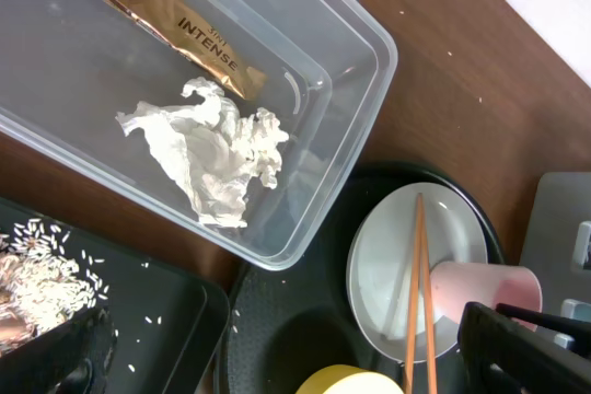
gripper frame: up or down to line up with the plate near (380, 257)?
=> down
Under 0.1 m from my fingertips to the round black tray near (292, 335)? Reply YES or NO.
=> NO
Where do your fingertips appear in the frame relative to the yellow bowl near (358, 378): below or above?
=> above
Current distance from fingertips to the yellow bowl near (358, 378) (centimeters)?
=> 24.8
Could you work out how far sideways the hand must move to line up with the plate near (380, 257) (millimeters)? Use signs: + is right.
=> 94
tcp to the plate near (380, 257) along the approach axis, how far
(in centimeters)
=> 23.3
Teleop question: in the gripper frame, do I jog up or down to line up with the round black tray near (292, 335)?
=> down
